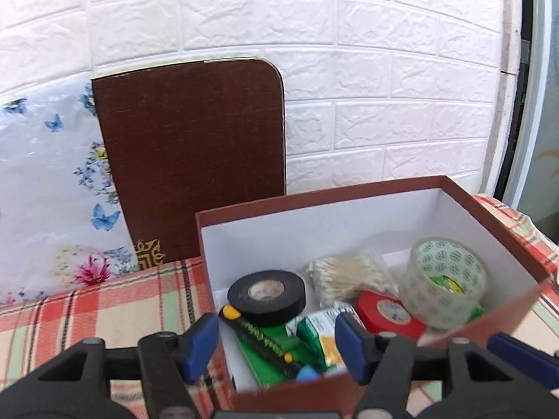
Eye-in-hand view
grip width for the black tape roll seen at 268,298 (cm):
7
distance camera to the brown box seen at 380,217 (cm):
36
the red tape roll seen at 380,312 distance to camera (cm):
30
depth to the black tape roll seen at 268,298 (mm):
319
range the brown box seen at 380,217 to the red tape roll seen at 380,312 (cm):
12
